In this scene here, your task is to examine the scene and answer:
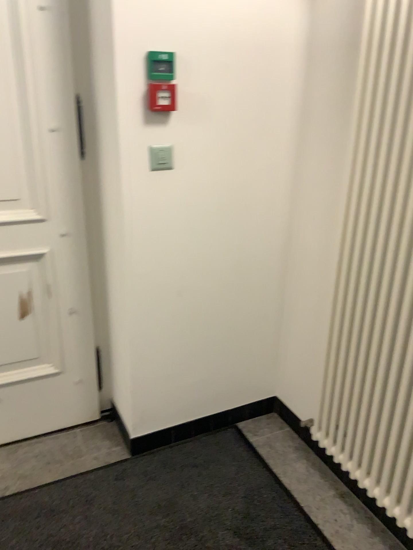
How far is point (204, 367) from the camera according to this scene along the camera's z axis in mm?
2076

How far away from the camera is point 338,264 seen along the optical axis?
164cm

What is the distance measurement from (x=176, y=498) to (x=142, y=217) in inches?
43.6

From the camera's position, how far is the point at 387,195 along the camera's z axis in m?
1.38

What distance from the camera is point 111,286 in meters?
1.97

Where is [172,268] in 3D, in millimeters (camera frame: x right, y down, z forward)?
(-135, -2, 1842)

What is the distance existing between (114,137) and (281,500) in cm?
153

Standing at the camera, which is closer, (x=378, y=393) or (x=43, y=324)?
(x=378, y=393)

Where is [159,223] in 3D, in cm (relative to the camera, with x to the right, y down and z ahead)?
(-18, -17, 175)

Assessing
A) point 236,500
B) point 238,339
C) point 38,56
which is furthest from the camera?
point 238,339

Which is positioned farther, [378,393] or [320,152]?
[320,152]

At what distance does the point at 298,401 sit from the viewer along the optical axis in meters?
2.12

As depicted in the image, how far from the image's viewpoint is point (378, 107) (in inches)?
54.5

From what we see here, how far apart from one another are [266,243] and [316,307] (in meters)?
0.35

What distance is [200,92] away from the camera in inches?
65.3

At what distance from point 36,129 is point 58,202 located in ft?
0.93

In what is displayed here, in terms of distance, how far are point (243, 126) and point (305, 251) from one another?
22.7 inches

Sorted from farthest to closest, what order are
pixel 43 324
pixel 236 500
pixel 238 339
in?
pixel 238 339 → pixel 43 324 → pixel 236 500

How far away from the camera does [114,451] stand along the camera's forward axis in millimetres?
2053

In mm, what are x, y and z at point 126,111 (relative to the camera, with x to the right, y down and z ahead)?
(-270, -540, 1575)

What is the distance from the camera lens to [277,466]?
197cm

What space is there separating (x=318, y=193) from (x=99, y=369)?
1307 mm

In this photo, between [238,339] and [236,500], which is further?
[238,339]
